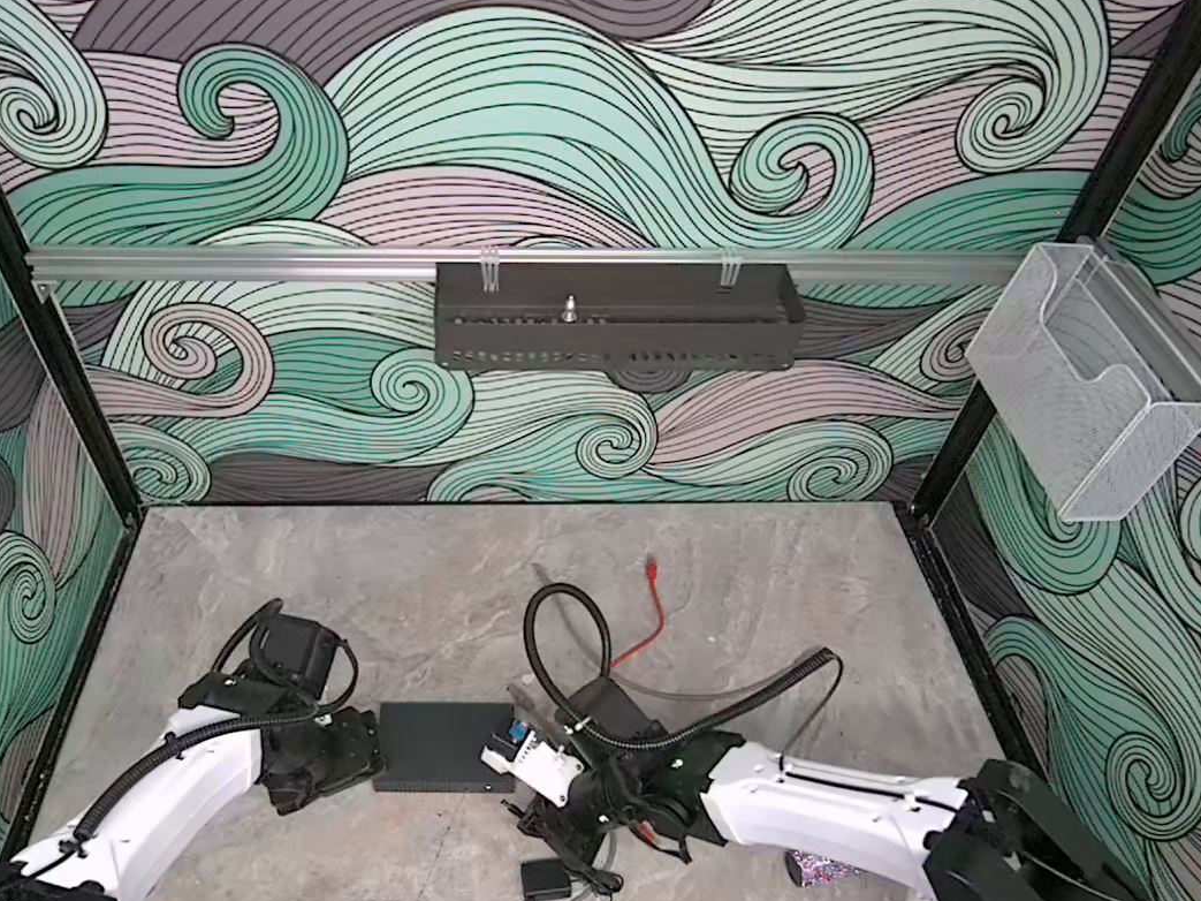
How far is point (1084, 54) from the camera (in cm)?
83.1
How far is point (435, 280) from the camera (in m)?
0.94
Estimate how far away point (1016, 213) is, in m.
0.97
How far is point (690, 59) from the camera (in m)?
0.83
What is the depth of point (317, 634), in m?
0.73
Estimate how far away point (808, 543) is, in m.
1.21
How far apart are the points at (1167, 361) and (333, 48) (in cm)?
87.7
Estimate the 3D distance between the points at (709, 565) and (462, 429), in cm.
40.1
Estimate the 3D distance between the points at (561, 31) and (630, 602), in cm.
66.1
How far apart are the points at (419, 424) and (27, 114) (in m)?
0.56
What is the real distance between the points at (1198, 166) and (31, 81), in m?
1.16
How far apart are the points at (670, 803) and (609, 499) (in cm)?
70.3
